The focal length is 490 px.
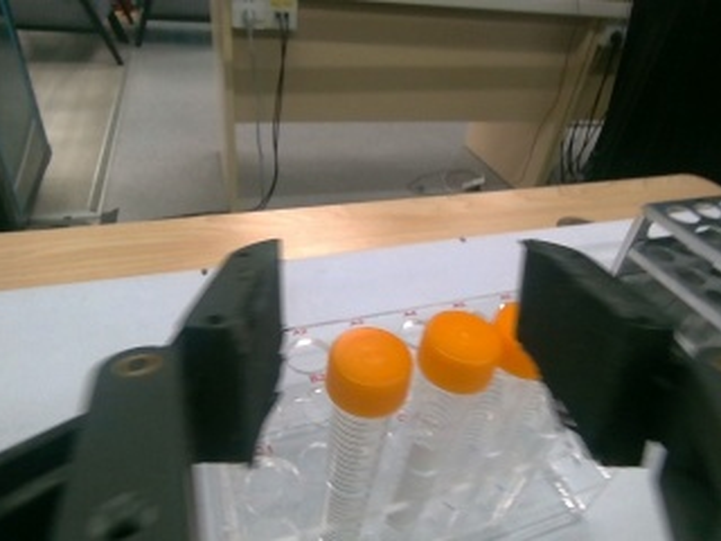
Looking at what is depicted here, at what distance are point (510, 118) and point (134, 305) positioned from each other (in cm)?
160.2

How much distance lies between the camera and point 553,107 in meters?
1.672

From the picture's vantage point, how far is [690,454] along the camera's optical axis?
2.50 inches

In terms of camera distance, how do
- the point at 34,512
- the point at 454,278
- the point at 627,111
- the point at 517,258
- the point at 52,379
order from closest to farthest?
the point at 34,512
the point at 52,379
the point at 454,278
the point at 517,258
the point at 627,111

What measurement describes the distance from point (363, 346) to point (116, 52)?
341.4 cm

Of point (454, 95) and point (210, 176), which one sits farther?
point (210, 176)

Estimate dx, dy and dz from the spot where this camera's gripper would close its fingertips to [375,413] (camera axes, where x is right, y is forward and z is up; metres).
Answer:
(-0.004, 0.005, -0.032)

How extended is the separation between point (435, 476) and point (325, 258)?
8.66 inches

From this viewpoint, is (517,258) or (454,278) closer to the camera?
(454,278)

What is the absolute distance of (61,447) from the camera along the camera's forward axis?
6.6 centimetres

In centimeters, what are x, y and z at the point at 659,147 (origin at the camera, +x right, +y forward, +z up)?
(81.8, 134.7, 33.7)

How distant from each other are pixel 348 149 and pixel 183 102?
94.4cm

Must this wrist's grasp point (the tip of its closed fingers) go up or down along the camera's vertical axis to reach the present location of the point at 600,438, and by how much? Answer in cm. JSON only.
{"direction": "down", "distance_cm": 2.4}

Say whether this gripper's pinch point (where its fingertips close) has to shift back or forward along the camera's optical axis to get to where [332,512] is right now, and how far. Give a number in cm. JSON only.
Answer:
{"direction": "forward", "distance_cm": 3.4}

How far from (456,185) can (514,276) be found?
168.5cm

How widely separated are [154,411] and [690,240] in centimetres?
31.7

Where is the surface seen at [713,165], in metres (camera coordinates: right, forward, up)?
(0.860, 1.200, 0.256)

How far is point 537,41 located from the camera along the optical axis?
152.1cm

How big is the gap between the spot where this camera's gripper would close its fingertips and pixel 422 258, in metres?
0.258

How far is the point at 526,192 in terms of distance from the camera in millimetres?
517

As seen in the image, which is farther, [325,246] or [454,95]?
[454,95]

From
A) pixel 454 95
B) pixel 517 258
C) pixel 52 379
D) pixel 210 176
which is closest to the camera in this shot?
pixel 52 379

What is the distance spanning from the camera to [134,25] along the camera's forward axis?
3280mm

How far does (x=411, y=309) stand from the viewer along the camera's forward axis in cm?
31.9

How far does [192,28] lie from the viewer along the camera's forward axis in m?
3.633

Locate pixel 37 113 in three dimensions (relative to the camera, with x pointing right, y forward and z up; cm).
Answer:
(-108.5, 161.0, 52.6)

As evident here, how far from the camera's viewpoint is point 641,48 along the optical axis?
1259mm
